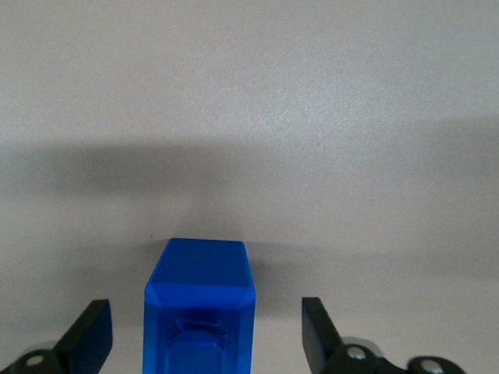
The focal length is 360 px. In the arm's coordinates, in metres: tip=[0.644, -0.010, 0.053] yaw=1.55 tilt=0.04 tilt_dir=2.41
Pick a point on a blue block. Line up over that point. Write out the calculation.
Blue block: pixel (200, 289)
Where the gripper would land: (209, 299)
Gap right in the image ≈ -0.003 m
Gap up in the image ≈ 0.008 m
Image right, in the arm's axes = (cos(yaw), sin(yaw)) = (cos(1.55), sin(1.55)) = (0.021, 1.000)
Image up, in the arm's axes = (-sin(yaw), cos(yaw)) = (-1.000, 0.021)
Move = gap right × image right + gap up × image up = -0.003 × (0.021, 1.000) + 0.008 × (-1.000, 0.021) = (-0.008, -0.003) m
Goal = tip + move = (0.644, -0.010) + (-0.008, -0.003) = (0.636, -0.013) m
Length of the move = √((-0.008)² + (-0.003)²) = 0.009 m
Lined up before the move (within 0.02 m)? 0.009 < 0.02, so yes
